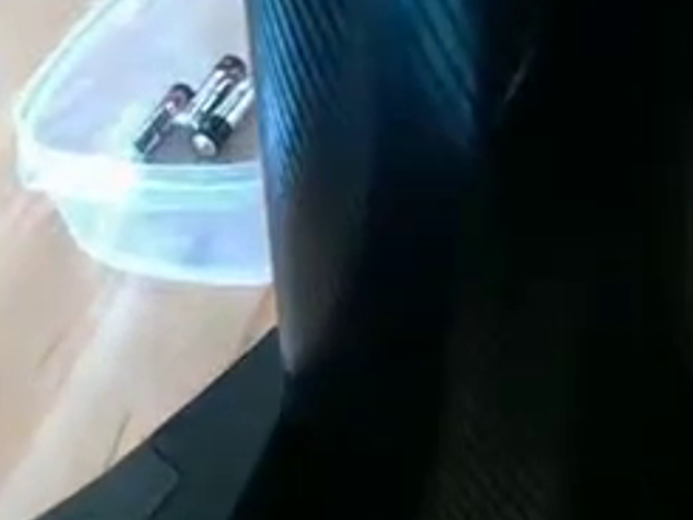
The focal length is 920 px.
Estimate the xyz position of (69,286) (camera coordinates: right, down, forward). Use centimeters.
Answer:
(-8.2, 0.8, 27.7)

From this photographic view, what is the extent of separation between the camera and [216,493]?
0.222 feet

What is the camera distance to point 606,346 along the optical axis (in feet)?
0.22

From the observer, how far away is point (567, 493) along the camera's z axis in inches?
2.91

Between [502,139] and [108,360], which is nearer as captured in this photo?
[502,139]

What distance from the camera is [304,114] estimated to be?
0.212 feet

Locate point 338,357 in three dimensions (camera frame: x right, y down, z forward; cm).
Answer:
(-0.1, 0.8, 7.3)

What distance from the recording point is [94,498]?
6.7 cm

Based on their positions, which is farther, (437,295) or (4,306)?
(4,306)

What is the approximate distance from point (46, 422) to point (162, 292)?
5.1 cm

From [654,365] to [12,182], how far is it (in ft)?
0.94

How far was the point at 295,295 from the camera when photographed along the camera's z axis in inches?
2.95

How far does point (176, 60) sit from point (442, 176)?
0.31 m

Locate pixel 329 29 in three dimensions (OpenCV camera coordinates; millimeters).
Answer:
(-1, -15, 59)

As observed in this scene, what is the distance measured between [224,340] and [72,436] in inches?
1.86

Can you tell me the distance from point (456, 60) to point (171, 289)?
0.741ft

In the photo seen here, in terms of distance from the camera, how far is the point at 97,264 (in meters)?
0.28

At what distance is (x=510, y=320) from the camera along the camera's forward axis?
65 mm

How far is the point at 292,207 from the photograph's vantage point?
0.230ft

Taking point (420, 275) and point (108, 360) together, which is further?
point (108, 360)

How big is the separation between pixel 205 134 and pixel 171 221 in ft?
0.19
